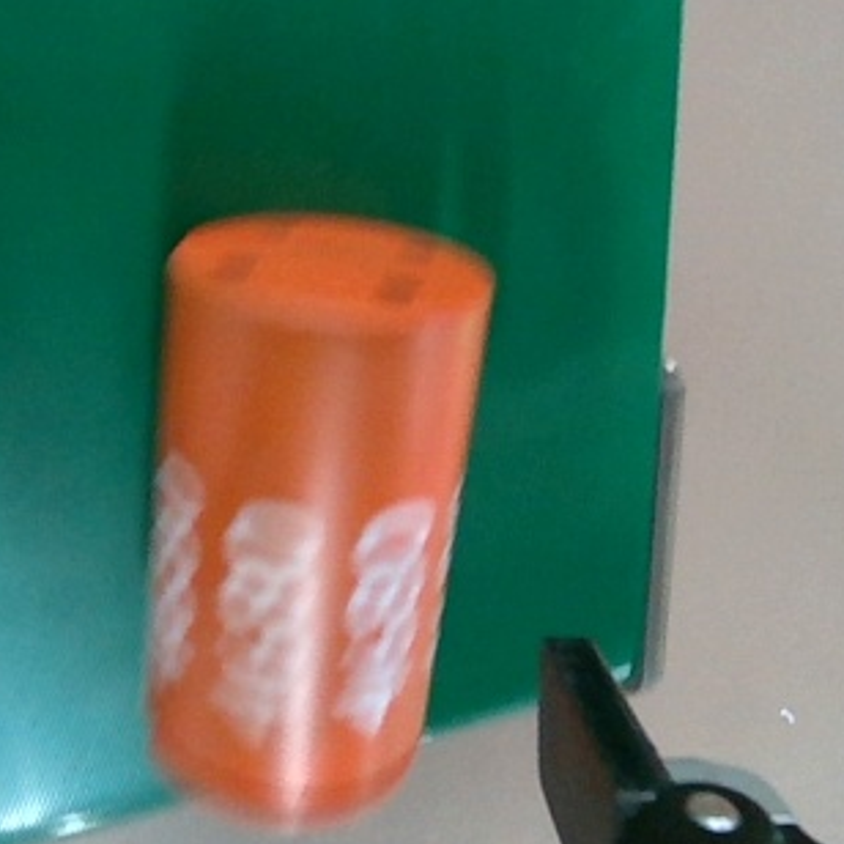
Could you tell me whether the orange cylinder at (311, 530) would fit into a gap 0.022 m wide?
No
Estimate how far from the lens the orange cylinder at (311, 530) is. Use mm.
The depth is 141 mm.
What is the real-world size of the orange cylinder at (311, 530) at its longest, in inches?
Probably 3.5 in.
